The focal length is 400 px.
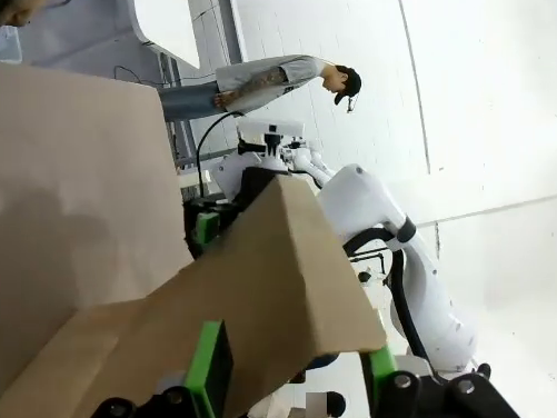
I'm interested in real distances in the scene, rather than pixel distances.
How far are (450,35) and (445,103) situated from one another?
72.7cm

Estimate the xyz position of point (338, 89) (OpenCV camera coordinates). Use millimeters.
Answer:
(378, -762, 2469)

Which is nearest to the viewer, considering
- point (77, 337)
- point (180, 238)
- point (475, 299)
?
point (77, 337)

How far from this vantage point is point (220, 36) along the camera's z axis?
3.46m

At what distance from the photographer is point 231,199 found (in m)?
0.49

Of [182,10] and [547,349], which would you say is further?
[547,349]

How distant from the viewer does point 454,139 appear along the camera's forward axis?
386.9cm

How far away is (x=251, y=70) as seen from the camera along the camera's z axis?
2354 mm

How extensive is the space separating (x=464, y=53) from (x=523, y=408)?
11.403ft

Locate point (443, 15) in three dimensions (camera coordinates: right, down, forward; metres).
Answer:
(1.640, -1.970, 3.505)

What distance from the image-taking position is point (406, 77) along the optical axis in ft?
12.17

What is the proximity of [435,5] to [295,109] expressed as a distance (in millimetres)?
1811

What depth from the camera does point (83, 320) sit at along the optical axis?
34.1 cm

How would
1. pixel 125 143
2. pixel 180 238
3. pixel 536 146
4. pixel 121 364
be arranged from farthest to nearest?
1. pixel 536 146
2. pixel 180 238
3. pixel 125 143
4. pixel 121 364

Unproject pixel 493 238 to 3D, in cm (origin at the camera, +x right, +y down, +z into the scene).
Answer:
(246.7, 32.5, 418.0)

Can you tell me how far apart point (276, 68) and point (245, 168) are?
2.02m

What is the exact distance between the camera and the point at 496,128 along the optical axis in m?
3.82

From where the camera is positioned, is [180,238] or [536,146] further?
[536,146]

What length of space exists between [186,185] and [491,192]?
381.1cm

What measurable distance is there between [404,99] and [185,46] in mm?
3159

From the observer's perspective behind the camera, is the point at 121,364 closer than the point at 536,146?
Yes

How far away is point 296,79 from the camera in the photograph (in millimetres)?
2322

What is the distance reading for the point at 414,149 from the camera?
3.92m
